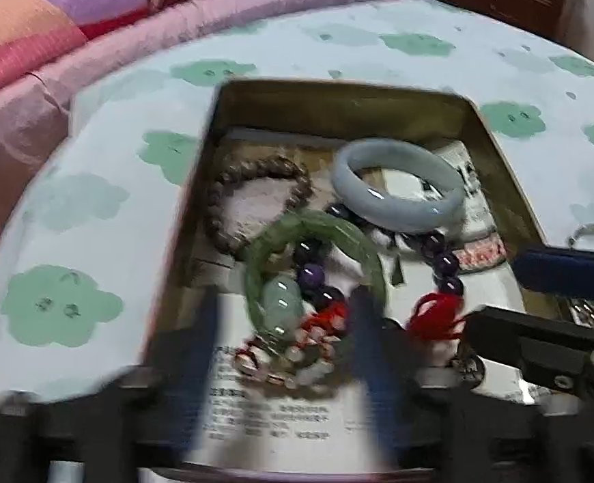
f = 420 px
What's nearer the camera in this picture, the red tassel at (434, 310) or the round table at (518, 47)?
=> That's the red tassel.
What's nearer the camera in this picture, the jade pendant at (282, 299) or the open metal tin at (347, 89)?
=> That's the jade pendant.
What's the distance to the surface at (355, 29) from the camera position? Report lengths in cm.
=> The surface at (355, 29) sits about 35.3 centimetres away.
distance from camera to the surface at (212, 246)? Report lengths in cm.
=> Depth: 19.5 centimetres.
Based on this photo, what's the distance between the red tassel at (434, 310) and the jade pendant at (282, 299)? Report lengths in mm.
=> approx 58 millimetres
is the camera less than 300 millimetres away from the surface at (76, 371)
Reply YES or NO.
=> YES.
